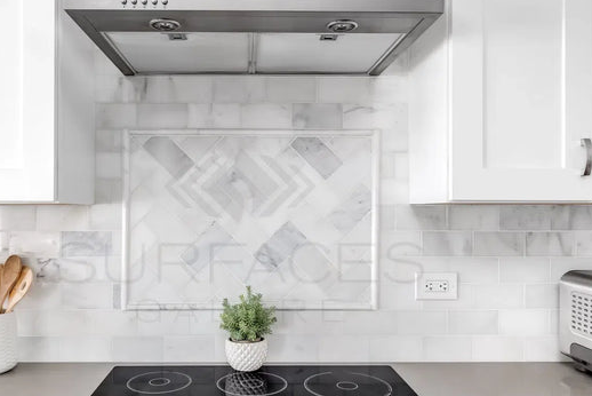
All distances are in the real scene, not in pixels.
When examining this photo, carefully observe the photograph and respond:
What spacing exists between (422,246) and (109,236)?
991 millimetres

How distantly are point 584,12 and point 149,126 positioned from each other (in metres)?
1.23

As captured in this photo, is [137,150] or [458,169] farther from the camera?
[137,150]

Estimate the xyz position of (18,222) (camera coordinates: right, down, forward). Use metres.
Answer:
(-0.87, 0.08, 1.63)

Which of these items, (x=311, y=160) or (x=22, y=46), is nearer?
(x=22, y=46)

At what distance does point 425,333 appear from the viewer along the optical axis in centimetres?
177

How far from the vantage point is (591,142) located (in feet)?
4.74

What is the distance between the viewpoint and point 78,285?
65.3 inches

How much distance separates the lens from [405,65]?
1770 millimetres

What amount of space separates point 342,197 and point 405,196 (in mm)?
200

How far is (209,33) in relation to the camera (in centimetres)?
132

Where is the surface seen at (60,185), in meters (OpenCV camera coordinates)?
(-0.61, -0.03, 1.35)

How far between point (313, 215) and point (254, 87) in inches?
17.5

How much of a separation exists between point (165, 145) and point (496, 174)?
37.6 inches

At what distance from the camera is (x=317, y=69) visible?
5.49 ft

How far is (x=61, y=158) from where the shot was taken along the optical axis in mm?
1357

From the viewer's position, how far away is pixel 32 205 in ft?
5.37

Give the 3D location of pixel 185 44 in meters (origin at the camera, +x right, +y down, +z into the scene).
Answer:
(-0.29, -0.40, 1.39)

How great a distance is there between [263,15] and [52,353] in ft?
3.95

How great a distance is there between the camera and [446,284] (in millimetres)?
1779
